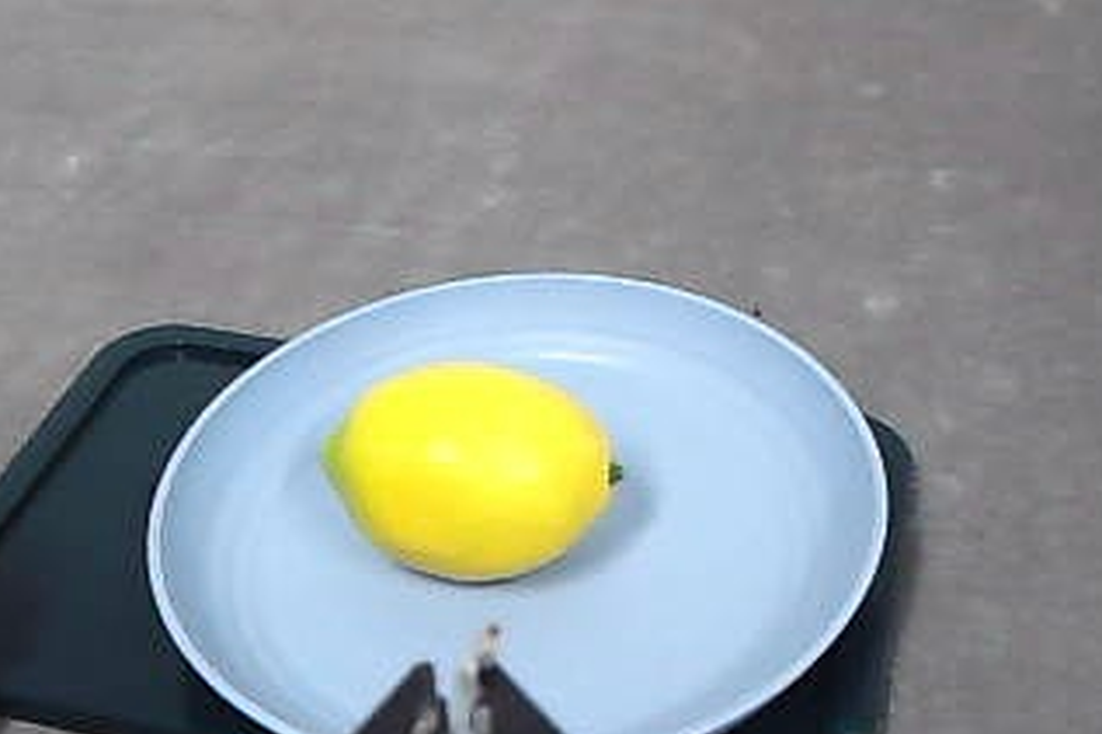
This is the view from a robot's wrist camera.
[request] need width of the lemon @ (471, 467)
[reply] 2.5 in
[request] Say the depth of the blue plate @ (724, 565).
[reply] 16.6 in
